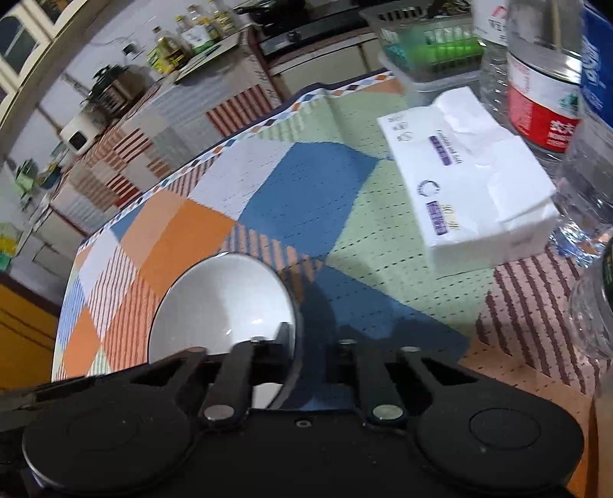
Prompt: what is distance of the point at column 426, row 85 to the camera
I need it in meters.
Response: 0.207 meters

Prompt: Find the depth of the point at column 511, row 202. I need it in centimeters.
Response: 13.1 centimeters

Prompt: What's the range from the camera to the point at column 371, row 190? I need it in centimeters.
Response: 24.4 centimeters

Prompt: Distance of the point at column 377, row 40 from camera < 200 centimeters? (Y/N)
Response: Y

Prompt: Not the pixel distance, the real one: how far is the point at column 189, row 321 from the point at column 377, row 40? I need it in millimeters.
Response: 1134 millimeters

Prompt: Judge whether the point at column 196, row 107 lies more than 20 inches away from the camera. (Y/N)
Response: Y

